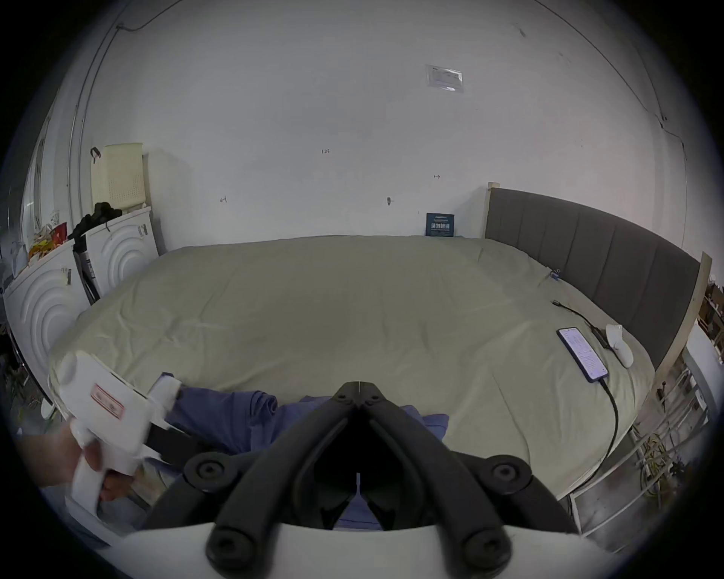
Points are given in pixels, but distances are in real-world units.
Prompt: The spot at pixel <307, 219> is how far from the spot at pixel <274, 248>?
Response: About 309 mm.

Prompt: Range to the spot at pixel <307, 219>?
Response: About 1130 mm.

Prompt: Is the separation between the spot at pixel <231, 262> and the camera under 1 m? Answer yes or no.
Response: Yes.

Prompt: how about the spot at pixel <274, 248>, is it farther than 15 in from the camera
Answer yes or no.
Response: Yes.

